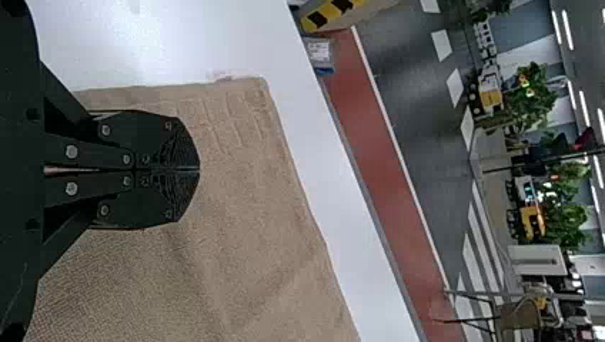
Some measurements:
the point at 430,70 depth (from camera) - 5.04 m
larger camera distance the point at 348,257 or the point at 430,221 - the point at 430,221
which nearer the point at 561,225 vs the point at 410,61 - the point at 410,61
greater camera distance (the point at 317,197, the point at 440,90) - the point at 440,90
the point at 317,197 / the point at 410,61 distance - 4.29 m
